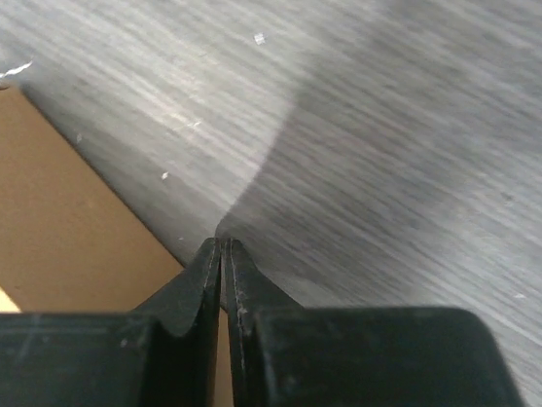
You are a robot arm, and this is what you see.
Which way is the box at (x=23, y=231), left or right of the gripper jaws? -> Left.
